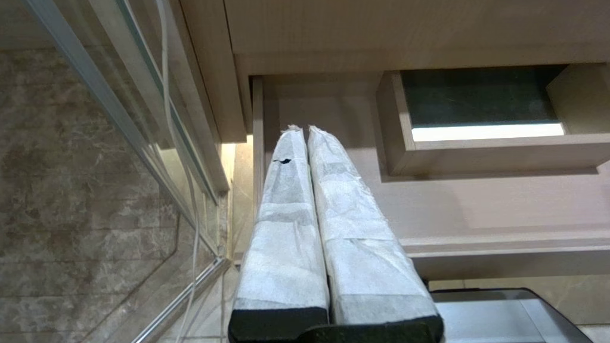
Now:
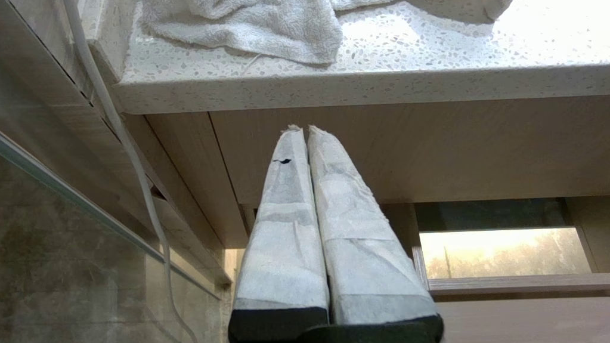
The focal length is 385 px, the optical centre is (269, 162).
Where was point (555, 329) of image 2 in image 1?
[535, 205]
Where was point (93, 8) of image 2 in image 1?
out of view
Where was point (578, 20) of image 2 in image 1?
out of view
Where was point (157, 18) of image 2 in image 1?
out of view
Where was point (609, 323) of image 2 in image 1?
[585, 199]
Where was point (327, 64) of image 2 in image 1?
out of view
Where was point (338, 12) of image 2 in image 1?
out of view
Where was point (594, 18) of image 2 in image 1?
out of view
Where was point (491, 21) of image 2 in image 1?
out of view
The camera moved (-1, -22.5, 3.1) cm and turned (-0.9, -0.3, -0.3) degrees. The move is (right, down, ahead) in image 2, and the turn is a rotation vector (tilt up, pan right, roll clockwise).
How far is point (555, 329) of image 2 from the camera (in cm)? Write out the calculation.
In image 1: (535, 205)
Lens distortion: small
With the camera's turn undone = (535, 205) rotated by (0.9, 0.3, 0.3) degrees = (537, 200)
Disparity in y = 200 - 329 = -129 px
Pixels from centre = 200 - 162 = 38 px
Depth = (focal length * move down - pixels from centre * move ahead) / disparity = (385 * (-22.5) - 38 * 3.1) / (-129) = (-8662.5 - 117.8) / (-129) = -8780.3 / (-129) = 68.1 cm
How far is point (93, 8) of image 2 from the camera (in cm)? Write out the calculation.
In image 1: out of view, so can't triangulate
Depth by eye: about 22.7 cm
